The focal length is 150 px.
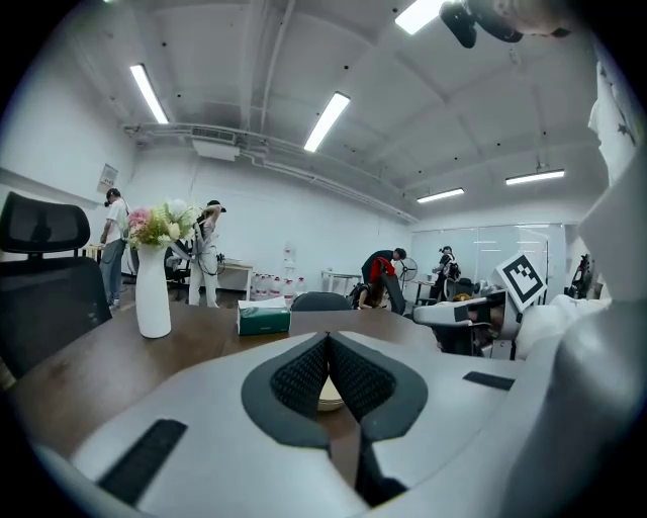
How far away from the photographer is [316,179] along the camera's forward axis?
3.087m

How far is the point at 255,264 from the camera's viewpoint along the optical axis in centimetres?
296.3

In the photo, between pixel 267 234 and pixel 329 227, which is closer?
pixel 267 234

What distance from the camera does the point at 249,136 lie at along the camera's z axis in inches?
89.29

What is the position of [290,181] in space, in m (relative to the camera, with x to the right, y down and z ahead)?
(-0.779, -1.755, 3.261)

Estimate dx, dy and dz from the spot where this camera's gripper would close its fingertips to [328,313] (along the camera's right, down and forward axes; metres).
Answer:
(0.009, 0.207, 0.585)

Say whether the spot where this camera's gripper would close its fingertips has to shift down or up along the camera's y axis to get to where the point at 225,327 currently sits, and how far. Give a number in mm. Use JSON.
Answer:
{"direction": "down", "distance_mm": 164}

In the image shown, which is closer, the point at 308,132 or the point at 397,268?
the point at 308,132

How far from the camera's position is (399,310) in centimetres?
152.6

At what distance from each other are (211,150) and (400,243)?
18.040 feet

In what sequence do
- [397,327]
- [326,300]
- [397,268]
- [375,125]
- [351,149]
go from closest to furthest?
[397,327] < [326,300] < [375,125] < [351,149] < [397,268]

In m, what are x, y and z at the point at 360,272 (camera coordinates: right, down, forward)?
(0.954, 0.396, 3.990)

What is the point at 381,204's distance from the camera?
3.811 metres

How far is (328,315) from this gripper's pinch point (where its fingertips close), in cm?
60.0

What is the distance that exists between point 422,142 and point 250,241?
4149 mm

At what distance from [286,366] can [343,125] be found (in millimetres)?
3579

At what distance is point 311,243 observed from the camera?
346.7cm

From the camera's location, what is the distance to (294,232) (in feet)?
10.867

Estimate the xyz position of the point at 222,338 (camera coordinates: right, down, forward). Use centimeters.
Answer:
(-27.9, 22.2, 34.6)

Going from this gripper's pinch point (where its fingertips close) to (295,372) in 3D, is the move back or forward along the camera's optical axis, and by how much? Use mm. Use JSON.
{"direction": "back", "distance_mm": 40}

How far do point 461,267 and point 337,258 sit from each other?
328.9cm

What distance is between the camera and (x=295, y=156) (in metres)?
3.018

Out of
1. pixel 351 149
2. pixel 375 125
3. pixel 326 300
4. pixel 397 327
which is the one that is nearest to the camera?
pixel 397 327

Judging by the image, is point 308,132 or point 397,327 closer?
point 397,327

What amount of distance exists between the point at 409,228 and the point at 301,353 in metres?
5.736

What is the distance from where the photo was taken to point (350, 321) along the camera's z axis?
2.067 feet

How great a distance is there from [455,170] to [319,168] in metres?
3.269
